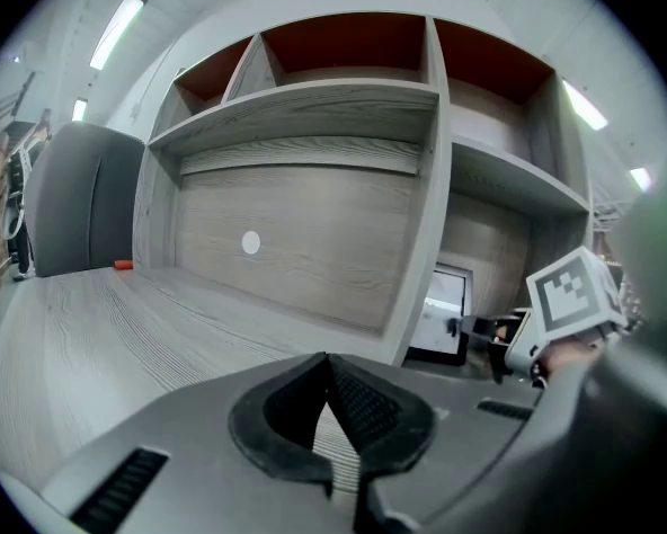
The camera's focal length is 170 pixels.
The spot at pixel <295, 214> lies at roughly 30.9 cm from the camera.
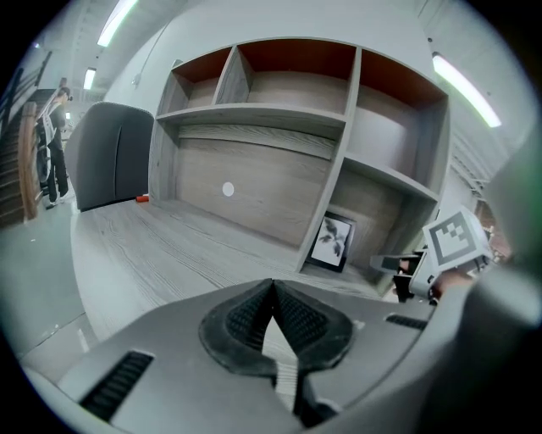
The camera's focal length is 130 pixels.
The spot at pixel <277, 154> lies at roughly 35.5 cm from the camera.
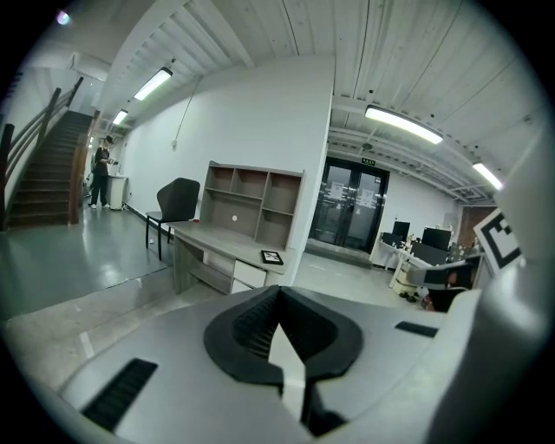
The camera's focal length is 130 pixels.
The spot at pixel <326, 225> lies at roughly 360.0 cm from the camera.
